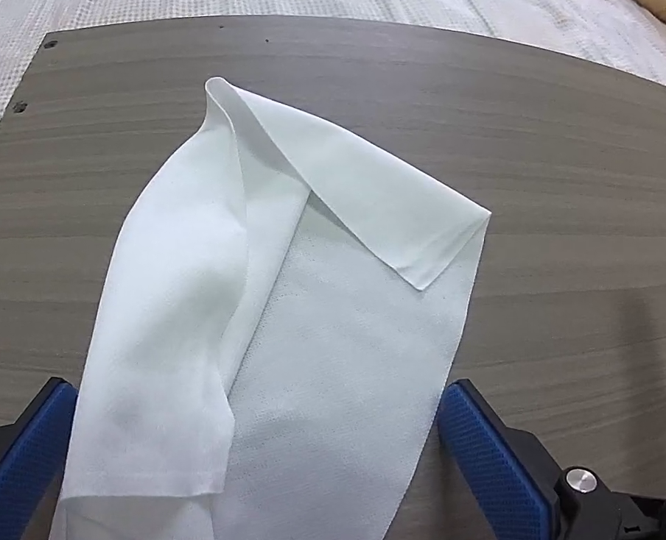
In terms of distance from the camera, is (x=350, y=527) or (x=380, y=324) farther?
(x=380, y=324)

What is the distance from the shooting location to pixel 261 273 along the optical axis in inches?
4.95

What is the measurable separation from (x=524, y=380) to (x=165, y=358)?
0.104m

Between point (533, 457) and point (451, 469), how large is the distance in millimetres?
35

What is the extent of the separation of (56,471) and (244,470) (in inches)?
1.87

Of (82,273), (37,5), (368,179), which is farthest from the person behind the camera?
(37,5)

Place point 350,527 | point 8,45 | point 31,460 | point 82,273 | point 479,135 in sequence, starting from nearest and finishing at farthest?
point 31,460
point 350,527
point 82,273
point 479,135
point 8,45

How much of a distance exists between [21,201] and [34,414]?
8.8cm

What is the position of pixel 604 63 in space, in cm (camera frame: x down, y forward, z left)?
(-23.0, 41.7, -32.7)

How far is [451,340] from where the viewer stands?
13.1 cm

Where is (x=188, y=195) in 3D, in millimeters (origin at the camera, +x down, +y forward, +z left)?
(-21, 118, 39)

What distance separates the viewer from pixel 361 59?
7.33 inches

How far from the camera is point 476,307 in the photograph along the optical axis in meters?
0.137

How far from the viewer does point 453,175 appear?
0.161m

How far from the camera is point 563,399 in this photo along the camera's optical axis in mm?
127

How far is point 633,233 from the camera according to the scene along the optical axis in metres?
0.166

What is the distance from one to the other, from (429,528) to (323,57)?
0.597 feet

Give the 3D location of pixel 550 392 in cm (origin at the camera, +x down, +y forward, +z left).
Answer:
(3.8, 12.8, -7.0)

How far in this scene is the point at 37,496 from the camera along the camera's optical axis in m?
0.075

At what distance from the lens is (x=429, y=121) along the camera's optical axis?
173mm

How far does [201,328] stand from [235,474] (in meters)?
0.038

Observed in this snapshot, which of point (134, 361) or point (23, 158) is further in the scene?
point (23, 158)

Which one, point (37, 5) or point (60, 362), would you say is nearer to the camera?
point (60, 362)
